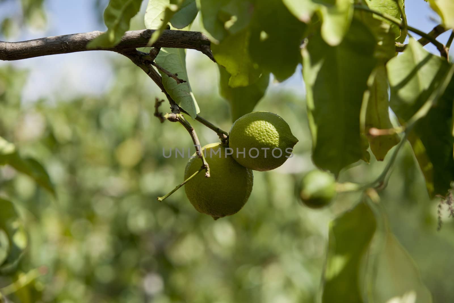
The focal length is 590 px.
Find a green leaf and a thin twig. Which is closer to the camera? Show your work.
Green leaf: at (337, 95), depth ≈ 35.8 cm
Thin twig: at (410, 28), depth ≈ 41.0 cm
Depths: 35.8 < 41.0
Closer: green leaf
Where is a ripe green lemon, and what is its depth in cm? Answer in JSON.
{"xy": [219, 183], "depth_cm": 50.3}
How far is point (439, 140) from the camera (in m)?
0.388
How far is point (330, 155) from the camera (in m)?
0.362
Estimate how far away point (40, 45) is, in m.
0.474
